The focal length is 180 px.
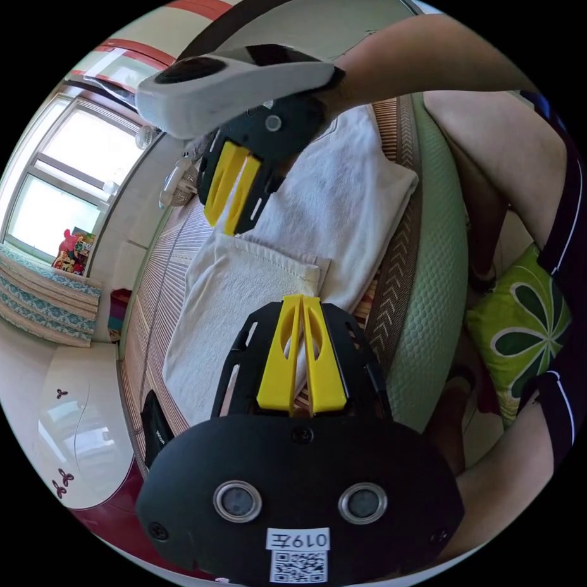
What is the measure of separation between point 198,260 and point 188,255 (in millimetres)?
262

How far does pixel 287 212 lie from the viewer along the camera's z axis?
333 millimetres

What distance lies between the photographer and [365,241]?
9.10 inches

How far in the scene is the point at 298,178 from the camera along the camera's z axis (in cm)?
34.4

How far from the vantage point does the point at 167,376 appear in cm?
34.4

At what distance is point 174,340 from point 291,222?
36.7 centimetres

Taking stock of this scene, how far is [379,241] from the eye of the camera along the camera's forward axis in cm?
22.1

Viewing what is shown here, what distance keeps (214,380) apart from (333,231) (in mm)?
326

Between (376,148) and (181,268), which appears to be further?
(181,268)

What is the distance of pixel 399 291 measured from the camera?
0.218m

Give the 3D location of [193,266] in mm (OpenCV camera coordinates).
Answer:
(-258, -70, 413)

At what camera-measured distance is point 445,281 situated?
20.1 cm

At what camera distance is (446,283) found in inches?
7.88

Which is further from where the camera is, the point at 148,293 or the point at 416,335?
the point at 148,293

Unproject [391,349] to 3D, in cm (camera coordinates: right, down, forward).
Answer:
(12.9, 7.3, 20.6)

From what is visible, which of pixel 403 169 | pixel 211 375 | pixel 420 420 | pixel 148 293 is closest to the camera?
pixel 420 420

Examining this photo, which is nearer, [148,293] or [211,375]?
[211,375]

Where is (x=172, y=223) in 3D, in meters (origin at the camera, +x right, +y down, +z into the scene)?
(-0.948, -0.548, 1.141)

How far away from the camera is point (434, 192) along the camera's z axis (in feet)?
0.703

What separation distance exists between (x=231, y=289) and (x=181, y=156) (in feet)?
8.391

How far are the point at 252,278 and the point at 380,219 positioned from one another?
221 mm

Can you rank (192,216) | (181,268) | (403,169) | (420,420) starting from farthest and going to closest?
1. (192,216)
2. (181,268)
3. (403,169)
4. (420,420)

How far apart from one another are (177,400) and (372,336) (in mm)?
428
